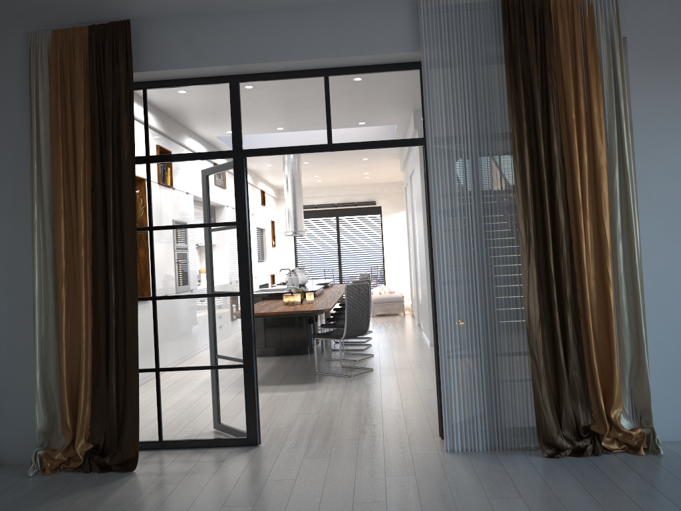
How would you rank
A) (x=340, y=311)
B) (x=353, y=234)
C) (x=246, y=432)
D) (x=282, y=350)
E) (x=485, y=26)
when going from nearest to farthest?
(x=485, y=26) < (x=246, y=432) < (x=282, y=350) < (x=340, y=311) < (x=353, y=234)

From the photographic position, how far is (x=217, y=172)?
14.2 ft

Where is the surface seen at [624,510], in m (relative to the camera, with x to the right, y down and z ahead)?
(1.41, 1.34, 2.92)

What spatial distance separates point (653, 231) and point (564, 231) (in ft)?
2.05

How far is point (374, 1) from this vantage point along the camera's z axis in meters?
4.07

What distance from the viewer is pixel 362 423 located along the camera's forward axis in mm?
4674

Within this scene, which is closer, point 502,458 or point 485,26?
point 502,458

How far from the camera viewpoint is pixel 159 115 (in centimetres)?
436

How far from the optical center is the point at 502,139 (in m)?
3.97

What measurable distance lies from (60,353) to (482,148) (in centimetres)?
316

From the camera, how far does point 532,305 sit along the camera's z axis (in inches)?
148

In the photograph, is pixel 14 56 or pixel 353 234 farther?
pixel 353 234

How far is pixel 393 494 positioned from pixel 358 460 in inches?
23.2

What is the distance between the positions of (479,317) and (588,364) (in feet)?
2.46

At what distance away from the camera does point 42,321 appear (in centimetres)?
406

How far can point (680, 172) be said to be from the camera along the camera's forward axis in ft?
12.9

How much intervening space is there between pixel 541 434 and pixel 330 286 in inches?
284

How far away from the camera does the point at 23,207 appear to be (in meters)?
4.18

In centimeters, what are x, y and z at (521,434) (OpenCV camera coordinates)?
(119, 128, 388)

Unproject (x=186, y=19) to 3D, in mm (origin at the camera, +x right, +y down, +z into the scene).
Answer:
(-1081, -1547, 4141)

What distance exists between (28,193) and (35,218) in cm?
24

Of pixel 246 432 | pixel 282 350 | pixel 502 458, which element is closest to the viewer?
pixel 502 458

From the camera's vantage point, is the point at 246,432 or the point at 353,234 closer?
the point at 246,432
